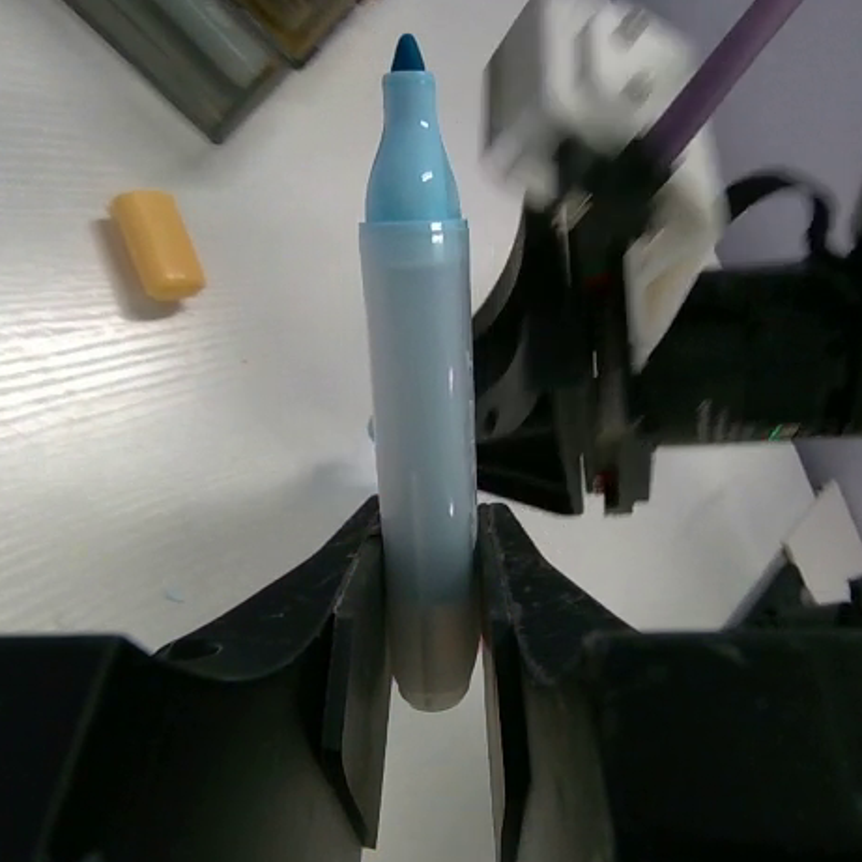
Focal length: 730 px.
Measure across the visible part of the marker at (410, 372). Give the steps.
True span ≈ 1.6 cm
Opposite edges: (371, 374), (472, 371)
Apparent span = sqrt((472 - 371)^2 + (374 - 371)^2) = 101 px
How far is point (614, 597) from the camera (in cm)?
43.3
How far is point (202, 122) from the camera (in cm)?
31.3
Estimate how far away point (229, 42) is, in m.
0.29
